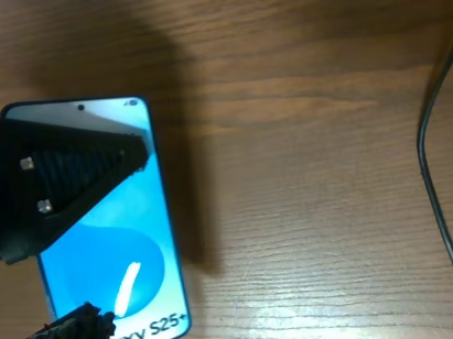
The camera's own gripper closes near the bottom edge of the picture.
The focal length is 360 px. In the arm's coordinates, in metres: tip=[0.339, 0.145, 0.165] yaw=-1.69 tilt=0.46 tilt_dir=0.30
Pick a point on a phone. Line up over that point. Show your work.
Phone: at (109, 264)
Going straight down, the gripper lands at: (316, 239)
Error right in the image ≈ -0.116 m
Error up in the image ≈ -0.008 m
Image right, in the arm's axes = (cos(yaw), sin(yaw)) = (cos(-1.69), sin(-1.69)) = (-0.119, -0.993)
Image up, in the arm's axes = (-sin(yaw), cos(yaw)) = (0.993, -0.119)
Move = error right * image right + error up * image up = -0.116 * (-0.119, -0.993) + (-0.008) * (0.993, -0.119) = (0.006, 0.116) m
New position = tip + move = (0.339, 0.145) + (0.006, 0.116) = (0.345, 0.261) m
Length of the move = sqrt(0.006^2 + 0.116^2) = 0.116 m
Lined up already (within 0.02 m)? 0.116 >= 0.02, so no
